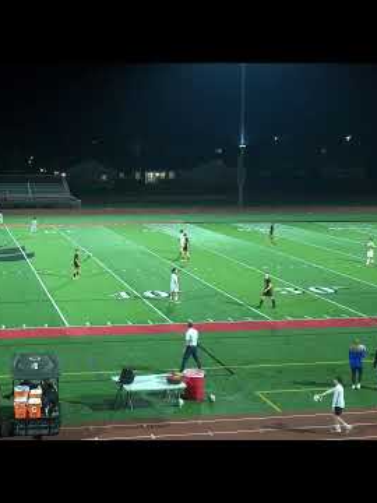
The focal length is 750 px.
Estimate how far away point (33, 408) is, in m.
11.52
